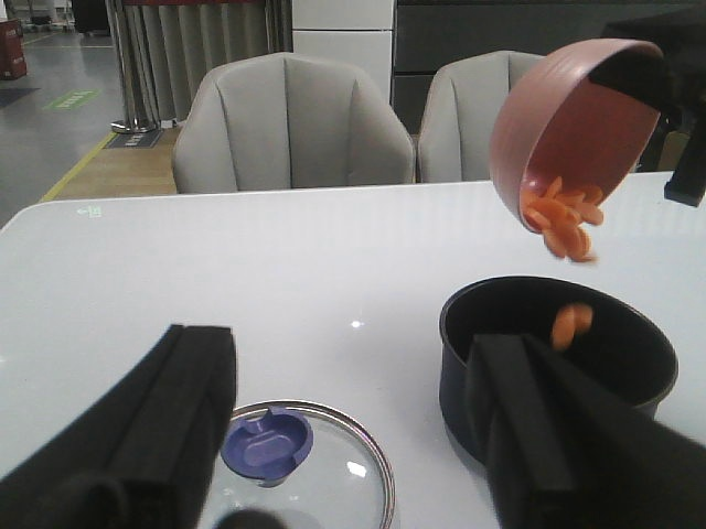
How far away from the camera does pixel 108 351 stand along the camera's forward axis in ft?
1.76

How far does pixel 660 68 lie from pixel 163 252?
1.952 ft

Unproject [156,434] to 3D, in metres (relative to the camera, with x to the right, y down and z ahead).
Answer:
(-0.028, 0.028, 0.078)

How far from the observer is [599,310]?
0.46 metres

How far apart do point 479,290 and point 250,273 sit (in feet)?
1.00

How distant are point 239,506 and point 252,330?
0.684 feet

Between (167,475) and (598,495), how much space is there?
0.06 m

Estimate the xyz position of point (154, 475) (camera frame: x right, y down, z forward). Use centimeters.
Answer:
(-2.6, 3.1, 7.2)

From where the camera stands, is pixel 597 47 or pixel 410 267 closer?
pixel 597 47

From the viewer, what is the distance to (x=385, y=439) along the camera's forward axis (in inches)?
17.19

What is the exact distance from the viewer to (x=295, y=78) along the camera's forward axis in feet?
3.79

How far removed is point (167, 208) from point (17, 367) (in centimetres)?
36.3

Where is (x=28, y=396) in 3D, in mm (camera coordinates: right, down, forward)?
(-287, 138, 481)

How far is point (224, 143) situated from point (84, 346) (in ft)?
2.07

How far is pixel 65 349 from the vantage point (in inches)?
21.16

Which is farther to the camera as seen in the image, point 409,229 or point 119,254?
point 409,229

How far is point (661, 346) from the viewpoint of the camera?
40.5 centimetres

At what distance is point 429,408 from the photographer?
0.47m

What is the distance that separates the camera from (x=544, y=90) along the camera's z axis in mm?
309

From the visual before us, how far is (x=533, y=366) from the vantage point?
97 mm

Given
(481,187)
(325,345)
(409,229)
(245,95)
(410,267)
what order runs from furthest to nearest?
1. (245,95)
2. (481,187)
3. (409,229)
4. (410,267)
5. (325,345)

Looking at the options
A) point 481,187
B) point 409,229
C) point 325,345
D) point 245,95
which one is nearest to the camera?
point 325,345

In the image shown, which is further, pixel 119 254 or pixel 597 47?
pixel 119 254
